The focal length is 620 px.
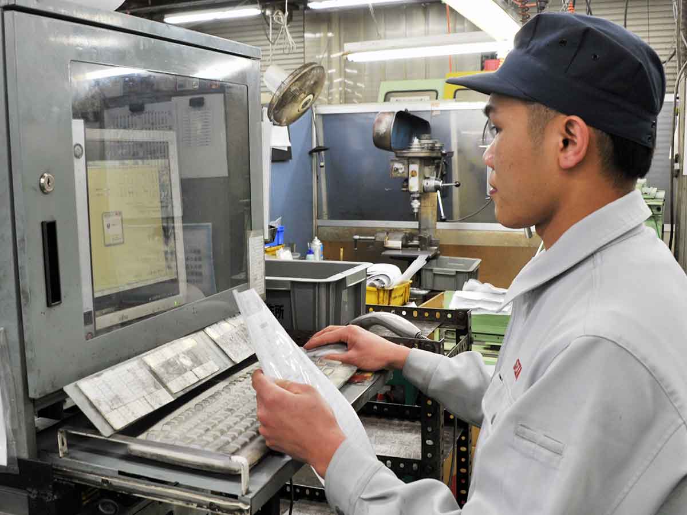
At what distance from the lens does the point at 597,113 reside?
0.86m

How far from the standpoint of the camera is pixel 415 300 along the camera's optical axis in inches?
117

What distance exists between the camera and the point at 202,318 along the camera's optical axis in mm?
1232

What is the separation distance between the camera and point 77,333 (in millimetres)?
909

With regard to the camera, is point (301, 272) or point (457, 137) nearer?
point (301, 272)

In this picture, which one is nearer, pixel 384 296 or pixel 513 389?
pixel 513 389

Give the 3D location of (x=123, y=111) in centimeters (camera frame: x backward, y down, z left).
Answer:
(-102, -24, 36)

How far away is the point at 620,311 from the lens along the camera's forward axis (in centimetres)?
77

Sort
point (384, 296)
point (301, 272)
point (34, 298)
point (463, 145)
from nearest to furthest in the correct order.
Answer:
point (34, 298), point (301, 272), point (384, 296), point (463, 145)

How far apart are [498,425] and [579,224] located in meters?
0.31

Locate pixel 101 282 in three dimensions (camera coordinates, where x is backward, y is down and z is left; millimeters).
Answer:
(-979, 40, 381)

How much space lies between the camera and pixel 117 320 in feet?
3.31

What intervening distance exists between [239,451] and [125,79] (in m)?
0.61

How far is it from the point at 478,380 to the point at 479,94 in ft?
10.7

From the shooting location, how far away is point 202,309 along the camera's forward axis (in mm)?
1233

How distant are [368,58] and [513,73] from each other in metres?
3.53

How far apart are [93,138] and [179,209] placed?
27 centimetres

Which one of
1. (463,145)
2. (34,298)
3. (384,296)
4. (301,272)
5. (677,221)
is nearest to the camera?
(34,298)

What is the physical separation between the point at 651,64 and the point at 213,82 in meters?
0.79

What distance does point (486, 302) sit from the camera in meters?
2.36

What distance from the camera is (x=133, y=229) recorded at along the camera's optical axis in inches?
42.0

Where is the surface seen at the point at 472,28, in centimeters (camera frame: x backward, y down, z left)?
(-680, -251, -140)

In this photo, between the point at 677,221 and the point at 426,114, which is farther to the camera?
the point at 426,114
